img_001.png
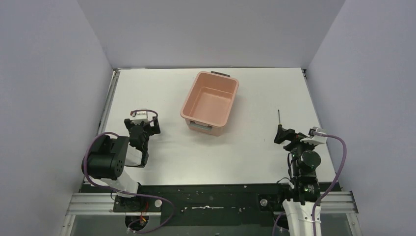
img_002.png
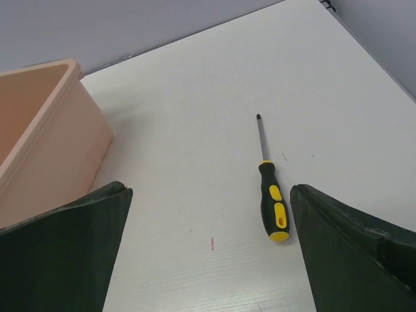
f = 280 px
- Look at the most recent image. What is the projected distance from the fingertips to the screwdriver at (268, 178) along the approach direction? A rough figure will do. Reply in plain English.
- Looks like 113 mm.
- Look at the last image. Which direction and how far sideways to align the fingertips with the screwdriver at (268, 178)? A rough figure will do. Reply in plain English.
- Something like 67 mm right.
